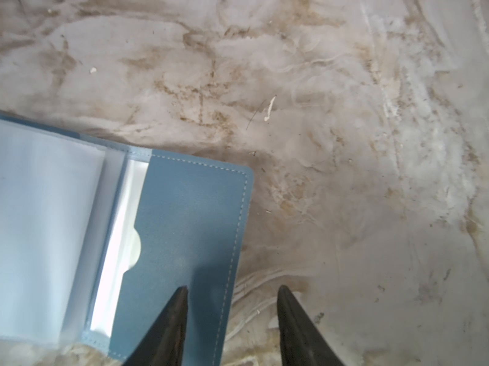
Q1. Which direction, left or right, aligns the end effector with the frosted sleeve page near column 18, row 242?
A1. Left

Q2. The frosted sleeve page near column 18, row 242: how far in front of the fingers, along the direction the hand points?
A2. 1.6 centimetres

